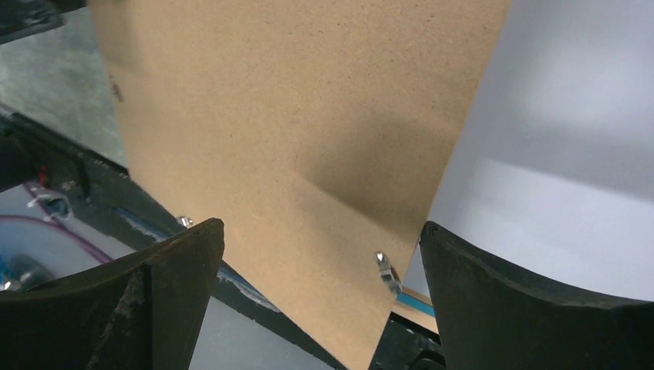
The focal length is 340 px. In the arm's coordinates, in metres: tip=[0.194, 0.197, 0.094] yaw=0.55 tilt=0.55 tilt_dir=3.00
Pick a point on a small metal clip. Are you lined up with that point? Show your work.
Small metal clip: at (389, 277)
Spot straight below the gripper: (346, 193)
Offset right in the picture: about 0.028 m
Offset up in the picture: about -0.040 m
Picture right, in the arm's axes = (cos(yaw), sin(yaw)) = (cos(0.55), sin(0.55)) = (0.853, 0.523)
Picture up, in the arm's axes = (-sin(yaw), cos(yaw)) = (-0.523, 0.853)
Move = offset right * picture right + offset up * picture up = 0.028 * (0.853, 0.523) + (-0.040) * (-0.523, 0.853) = (0.045, -0.019) m
New position = tip + move = (0.194, 0.197) + (0.045, -0.019) = (0.239, 0.178) m
Length of the move = sqrt(0.045^2 + (-0.019)^2) = 0.049 m
Lined up (within 0.02 m)? 0.049 >= 0.02, so no
